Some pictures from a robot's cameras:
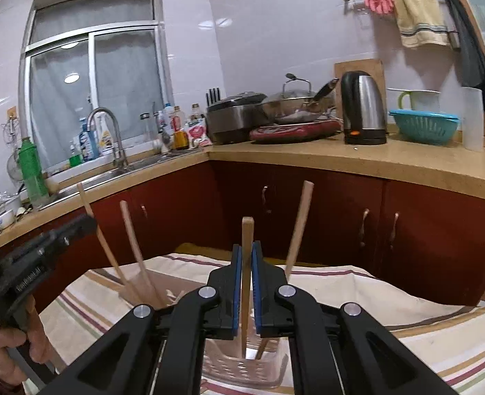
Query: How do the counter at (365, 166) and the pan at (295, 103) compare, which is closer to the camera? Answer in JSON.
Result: {"estimate": "counter"}
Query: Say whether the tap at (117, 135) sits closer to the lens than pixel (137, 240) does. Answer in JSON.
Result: {"estimate": false}
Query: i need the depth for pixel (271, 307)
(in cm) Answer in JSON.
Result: {"estimate_cm": 7.3}
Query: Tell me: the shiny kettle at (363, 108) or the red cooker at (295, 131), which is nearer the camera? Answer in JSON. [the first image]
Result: {"estimate": "shiny kettle"}
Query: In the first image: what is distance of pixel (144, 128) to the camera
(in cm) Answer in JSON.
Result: {"estimate_cm": 128.6}
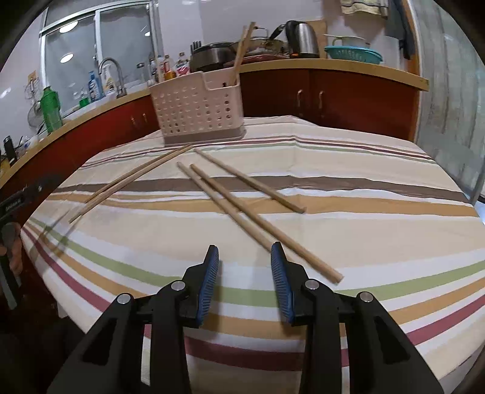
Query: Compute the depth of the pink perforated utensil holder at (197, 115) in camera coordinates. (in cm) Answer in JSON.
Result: {"estimate_cm": 31.9}
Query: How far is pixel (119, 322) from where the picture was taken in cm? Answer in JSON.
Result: {"estimate_cm": 4.9}
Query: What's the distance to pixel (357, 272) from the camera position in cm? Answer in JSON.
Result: {"estimate_cm": 10.7}
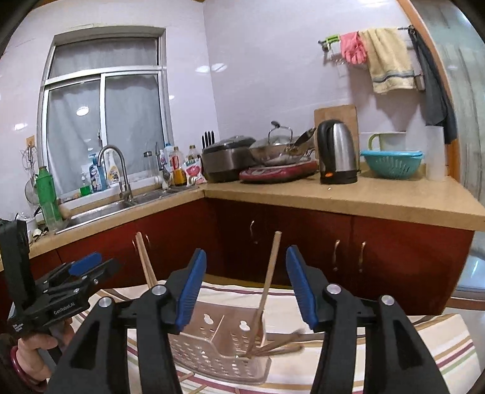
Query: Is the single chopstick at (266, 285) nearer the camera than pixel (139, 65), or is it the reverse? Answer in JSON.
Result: {"estimate": "single chopstick at (266, 285)"}
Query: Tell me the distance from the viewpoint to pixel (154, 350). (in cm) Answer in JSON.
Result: {"estimate_cm": 4.3}
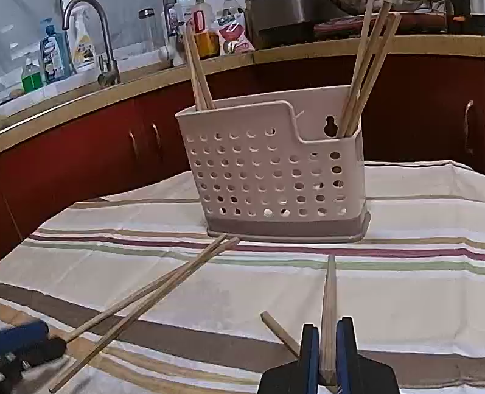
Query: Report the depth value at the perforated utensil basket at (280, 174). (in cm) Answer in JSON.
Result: {"estimate_cm": 35.6}
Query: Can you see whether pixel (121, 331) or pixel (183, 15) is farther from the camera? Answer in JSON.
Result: {"estimate": "pixel (183, 15)"}
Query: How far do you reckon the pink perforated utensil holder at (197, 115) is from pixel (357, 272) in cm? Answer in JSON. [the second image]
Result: {"estimate_cm": 34.7}
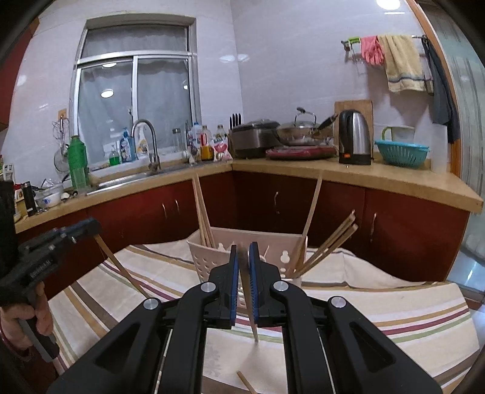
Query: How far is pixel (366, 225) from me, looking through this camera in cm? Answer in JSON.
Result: {"estimate_cm": 49.4}
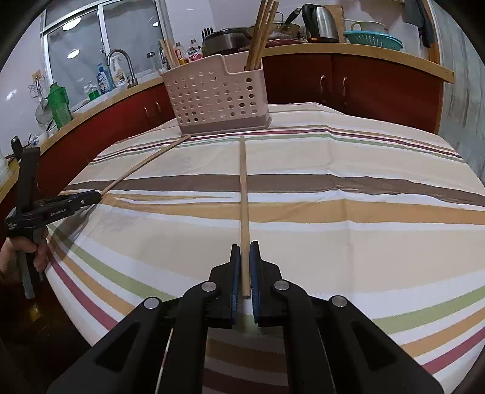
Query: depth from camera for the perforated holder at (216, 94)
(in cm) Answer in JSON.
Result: {"estimate_cm": 27.3}
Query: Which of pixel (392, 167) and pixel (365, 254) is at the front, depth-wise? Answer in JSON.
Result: {"estimate": "pixel (365, 254)"}
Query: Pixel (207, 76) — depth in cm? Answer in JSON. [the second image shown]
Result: {"estimate_cm": 31.2}
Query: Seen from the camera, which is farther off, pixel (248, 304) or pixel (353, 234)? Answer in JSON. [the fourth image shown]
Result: {"estimate": "pixel (353, 234)"}
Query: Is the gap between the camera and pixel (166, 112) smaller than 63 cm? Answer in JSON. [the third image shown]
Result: {"estimate": false}
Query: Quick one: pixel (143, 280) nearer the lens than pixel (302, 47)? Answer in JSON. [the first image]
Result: {"estimate": true}
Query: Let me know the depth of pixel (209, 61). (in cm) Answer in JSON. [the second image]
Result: {"estimate_cm": 88.2}
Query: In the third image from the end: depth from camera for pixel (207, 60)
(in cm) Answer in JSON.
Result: {"estimate_cm": 102.3}
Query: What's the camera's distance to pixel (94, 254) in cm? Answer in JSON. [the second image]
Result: {"estimate_cm": 14.8}
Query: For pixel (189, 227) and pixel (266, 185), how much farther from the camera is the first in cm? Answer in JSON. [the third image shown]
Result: {"estimate_cm": 13.9}
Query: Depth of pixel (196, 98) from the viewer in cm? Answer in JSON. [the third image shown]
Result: {"estimate_cm": 148.8}
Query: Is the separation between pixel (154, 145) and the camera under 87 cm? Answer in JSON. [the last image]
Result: {"estimate": true}
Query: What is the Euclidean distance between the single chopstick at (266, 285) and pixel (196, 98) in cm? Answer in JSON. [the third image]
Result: {"estimate_cm": 165.9}
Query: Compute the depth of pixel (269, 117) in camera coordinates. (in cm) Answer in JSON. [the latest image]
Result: {"estimate_cm": 31.9}
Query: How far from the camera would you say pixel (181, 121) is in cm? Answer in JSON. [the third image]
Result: {"estimate_cm": 142.5}
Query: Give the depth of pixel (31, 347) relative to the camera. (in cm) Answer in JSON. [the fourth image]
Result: {"estimate_cm": 22.6}
